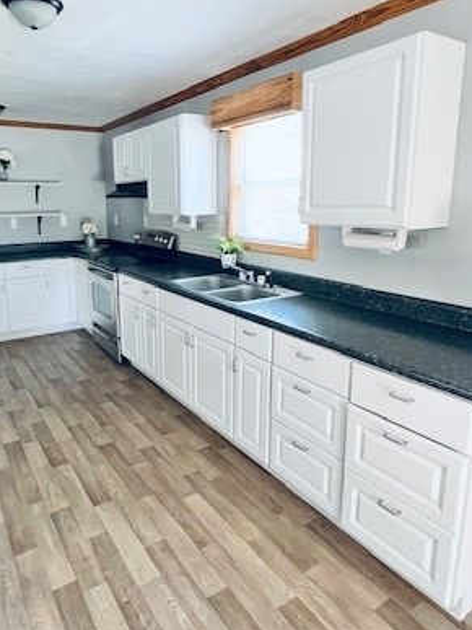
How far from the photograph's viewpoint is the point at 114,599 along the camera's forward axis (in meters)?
1.72

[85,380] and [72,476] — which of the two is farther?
[85,380]

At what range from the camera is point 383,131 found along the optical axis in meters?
1.91

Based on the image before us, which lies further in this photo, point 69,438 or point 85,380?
point 85,380

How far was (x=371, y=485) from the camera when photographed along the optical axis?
189cm

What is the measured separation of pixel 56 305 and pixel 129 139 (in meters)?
2.04

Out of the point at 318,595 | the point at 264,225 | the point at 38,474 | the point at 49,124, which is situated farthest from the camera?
the point at 49,124

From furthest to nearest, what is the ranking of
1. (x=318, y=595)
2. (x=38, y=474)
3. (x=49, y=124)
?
(x=49, y=124)
(x=38, y=474)
(x=318, y=595)

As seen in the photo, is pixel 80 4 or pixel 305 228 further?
pixel 305 228

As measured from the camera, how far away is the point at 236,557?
6.49 ft

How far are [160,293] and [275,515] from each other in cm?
163

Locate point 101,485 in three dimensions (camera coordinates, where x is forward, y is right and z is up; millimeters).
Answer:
(2362, -735, -913)

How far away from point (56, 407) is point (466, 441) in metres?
2.63

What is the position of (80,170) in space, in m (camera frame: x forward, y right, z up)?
(5.14, -1.94, 1.80)

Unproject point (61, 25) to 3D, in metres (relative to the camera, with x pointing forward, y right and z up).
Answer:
(2.17, -0.94, 1.56)

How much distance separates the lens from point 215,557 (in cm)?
197

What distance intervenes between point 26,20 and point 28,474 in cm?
235

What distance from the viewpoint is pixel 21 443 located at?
106 inches

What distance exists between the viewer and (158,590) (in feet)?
5.85

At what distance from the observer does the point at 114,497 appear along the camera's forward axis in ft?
7.50

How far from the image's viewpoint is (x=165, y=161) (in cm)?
341

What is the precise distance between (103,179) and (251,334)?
389 centimetres

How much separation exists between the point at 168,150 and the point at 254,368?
1938 mm
